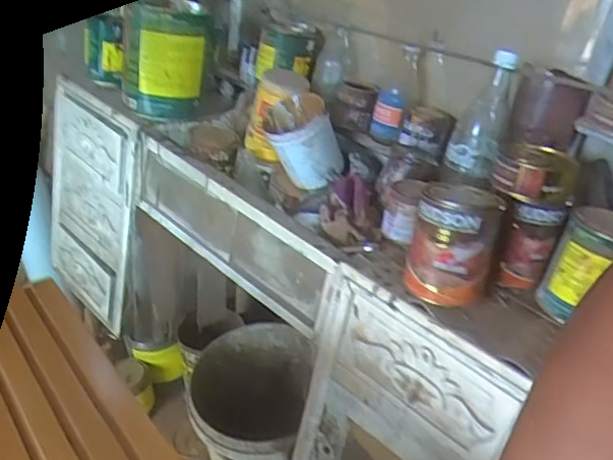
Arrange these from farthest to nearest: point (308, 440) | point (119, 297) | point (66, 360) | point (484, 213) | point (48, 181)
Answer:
1. point (48, 181)
2. point (119, 297)
3. point (308, 440)
4. point (484, 213)
5. point (66, 360)

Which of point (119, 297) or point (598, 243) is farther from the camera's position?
point (119, 297)

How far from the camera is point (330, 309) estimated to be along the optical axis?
34.00 inches

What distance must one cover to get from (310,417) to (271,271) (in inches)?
9.82

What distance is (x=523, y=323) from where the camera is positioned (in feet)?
2.489

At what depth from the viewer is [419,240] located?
73.1 centimetres

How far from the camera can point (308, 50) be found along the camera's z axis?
1.090m

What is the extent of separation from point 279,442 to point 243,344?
0.922 feet

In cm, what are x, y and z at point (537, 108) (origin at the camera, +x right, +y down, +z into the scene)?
(32.8, -17.2, 81.0)

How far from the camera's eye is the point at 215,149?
3.688 feet

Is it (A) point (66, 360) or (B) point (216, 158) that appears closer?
(A) point (66, 360)

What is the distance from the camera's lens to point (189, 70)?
42.32 inches

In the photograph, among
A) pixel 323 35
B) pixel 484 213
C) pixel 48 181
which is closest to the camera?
pixel 484 213

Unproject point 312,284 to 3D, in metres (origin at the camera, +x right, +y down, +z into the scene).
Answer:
(0.010, 0.085, 0.895)

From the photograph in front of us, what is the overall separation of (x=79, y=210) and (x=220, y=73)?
0.460m

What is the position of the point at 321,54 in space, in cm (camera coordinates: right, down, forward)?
(2.9, -33.8, 110.0)

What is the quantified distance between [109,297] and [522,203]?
95.9cm

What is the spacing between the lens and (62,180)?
134.9cm

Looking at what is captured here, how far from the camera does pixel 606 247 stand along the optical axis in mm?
703

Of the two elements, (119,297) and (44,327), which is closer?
(44,327)

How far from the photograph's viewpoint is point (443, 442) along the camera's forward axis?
77.1cm

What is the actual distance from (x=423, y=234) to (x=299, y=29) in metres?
0.552

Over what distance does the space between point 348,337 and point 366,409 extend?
11.2cm
